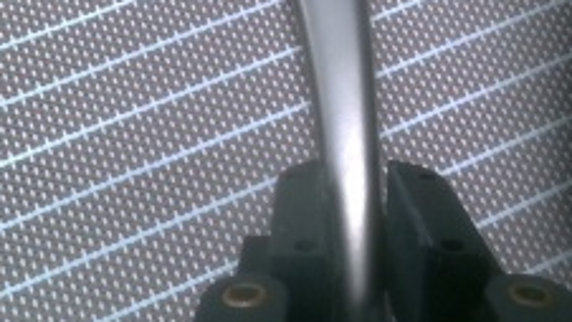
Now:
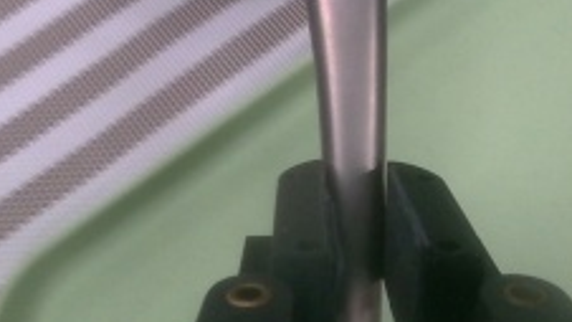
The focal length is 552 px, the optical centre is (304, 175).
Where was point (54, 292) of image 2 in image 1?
out of view
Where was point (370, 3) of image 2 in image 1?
moved
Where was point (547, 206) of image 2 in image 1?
out of view
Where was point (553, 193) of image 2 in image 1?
out of view
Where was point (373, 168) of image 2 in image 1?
moved
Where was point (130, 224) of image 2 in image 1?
out of view
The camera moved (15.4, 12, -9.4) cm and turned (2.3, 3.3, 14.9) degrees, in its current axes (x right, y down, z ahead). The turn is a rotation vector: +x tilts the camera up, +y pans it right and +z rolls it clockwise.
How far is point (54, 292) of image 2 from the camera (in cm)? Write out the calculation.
In image 1: out of view, so can't triangulate
Depth ≈ 16.2 cm
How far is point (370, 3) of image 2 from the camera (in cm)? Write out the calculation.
In image 1: it moved, so can't triangulate
Depth ≈ 9.4 cm
